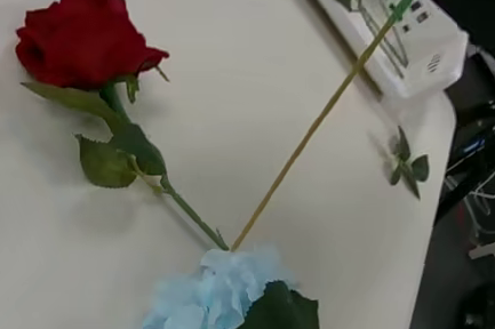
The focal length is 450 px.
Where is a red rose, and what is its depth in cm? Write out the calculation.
Position in the image: (86, 37)
Opposite edges: (41, 81), (126, 10)
Span in pixels = √((126 − 41)² + (81 − 10)²) = 111 px
True span ≈ 7.3 cm
Depth = focal length × true span ÷ span in pixels = 450 × 7.3 ÷ 111 = 29.6 cm
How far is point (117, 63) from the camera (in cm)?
29.9
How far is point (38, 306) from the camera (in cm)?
25.3
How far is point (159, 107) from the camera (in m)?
0.379
